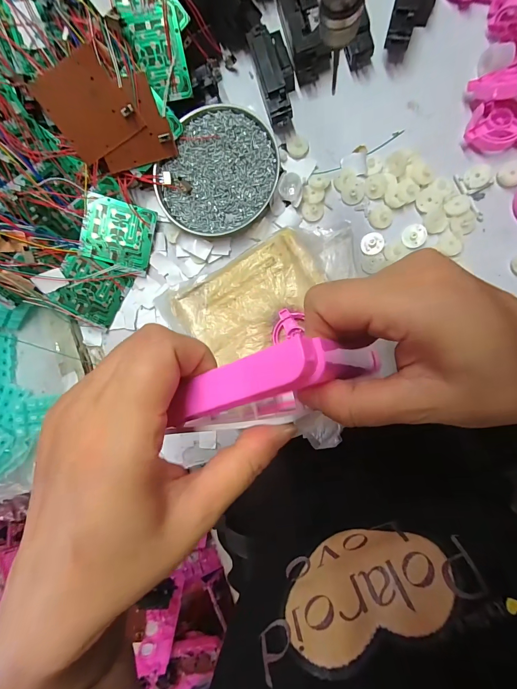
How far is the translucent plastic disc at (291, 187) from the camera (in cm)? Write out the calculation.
Edge pixels: (290, 172), (290, 203)
True size: about 3.3 cm
Size in the image = 203 - 172 = 31 px
Focal length: about 320 px
Distance = focal length * true size / size in the image = 320 * 3.3 / 31 = 34.1 cm
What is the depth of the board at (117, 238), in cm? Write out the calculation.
Edge pixels: (82, 223), (153, 243)
True size: about 8.3 cm
Size in the image = sqrt((153 - 82)^2 + (243 - 223)^2) = 74 px
Distance = focal length * true size / size in the image = 320 * 8.3 / 74 = 35.9 cm
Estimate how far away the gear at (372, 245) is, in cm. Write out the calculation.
Edge pixels: (360, 244), (385, 244)
True size: about 2.6 cm
Size in the image = 385 - 360 = 25 px
Distance = focal length * true size / size in the image = 320 * 2.6 / 25 = 33.3 cm
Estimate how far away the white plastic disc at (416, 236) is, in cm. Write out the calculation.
Edge pixels: (400, 236), (428, 236)
True size: about 2.8 cm
Size in the image = 428 - 400 = 28 px
Distance = focal length * true size / size in the image = 320 * 2.8 / 28 = 32.0 cm
